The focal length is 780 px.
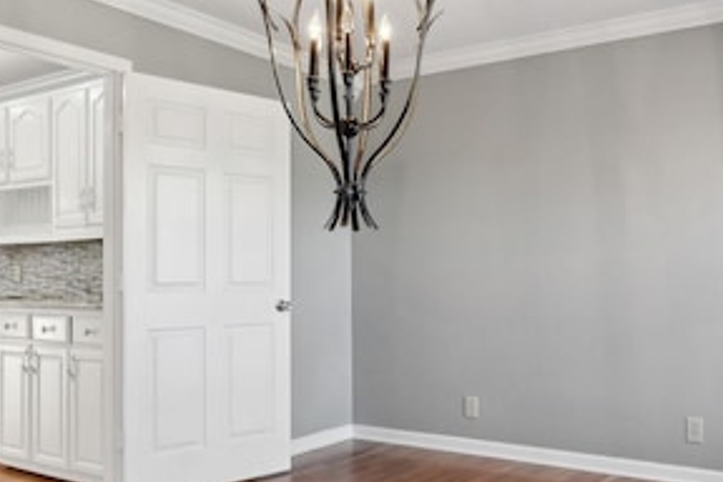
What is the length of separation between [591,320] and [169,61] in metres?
2.77

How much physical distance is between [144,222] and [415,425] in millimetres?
2259

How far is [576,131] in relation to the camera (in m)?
4.55

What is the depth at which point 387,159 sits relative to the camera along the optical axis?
541cm

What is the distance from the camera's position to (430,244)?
17.0 feet

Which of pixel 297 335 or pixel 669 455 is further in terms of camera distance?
pixel 297 335

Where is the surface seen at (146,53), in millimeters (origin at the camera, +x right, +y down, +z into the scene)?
(-1097, -964, 4272)

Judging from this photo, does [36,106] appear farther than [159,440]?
Yes

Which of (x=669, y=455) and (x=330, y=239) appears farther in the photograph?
(x=330, y=239)

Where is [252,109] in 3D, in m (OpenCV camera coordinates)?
(-0.60, -0.73, 4.55)

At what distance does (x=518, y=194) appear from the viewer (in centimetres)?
477

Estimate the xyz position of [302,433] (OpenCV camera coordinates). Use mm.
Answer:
(-371, 1272, 5098)

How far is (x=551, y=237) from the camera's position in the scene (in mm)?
4615

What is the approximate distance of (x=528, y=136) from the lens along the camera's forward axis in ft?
15.6

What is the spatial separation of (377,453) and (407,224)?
5.04 ft

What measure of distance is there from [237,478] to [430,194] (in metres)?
2.17

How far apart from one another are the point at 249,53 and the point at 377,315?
1889mm

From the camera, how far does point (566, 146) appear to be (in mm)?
4582

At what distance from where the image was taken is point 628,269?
4293 millimetres

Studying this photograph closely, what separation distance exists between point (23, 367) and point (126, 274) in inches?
49.0

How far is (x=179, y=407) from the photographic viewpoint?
414 centimetres
